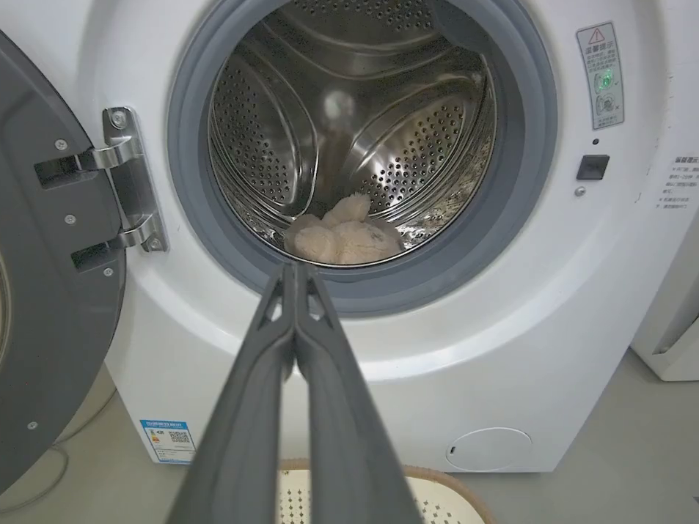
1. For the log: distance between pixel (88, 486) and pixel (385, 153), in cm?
Going straight from pixel (88, 486) to pixel (385, 153) covers 76.6 centimetres.
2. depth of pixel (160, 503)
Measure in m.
In this image, the depth of pixel (160, 503) is roughly 0.501 metres.
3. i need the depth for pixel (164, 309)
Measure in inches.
The estimated depth of pixel (164, 309) from the camera is 14.5 inches.
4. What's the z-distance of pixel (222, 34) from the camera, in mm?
Along the camera's viewing axis, pixel (222, 34) is 256 millimetres out.
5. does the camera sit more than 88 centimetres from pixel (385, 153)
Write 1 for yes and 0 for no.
0
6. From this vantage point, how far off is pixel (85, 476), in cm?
Along the camera's viewing axis, pixel (85, 476) is 52.7 centimetres out.
